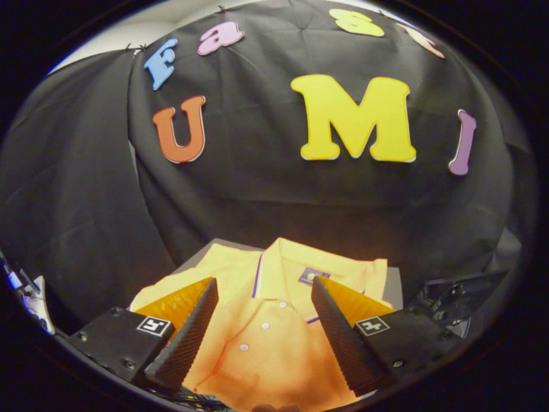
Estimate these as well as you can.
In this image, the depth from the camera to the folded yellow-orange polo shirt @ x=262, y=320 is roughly 17.6 cm.
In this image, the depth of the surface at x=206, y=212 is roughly 76.8 cm.
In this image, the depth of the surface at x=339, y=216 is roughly 60.7 cm.
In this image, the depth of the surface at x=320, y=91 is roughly 42.6 cm.
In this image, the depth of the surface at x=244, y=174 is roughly 64.1 cm.
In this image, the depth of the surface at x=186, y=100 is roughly 56.2 cm.
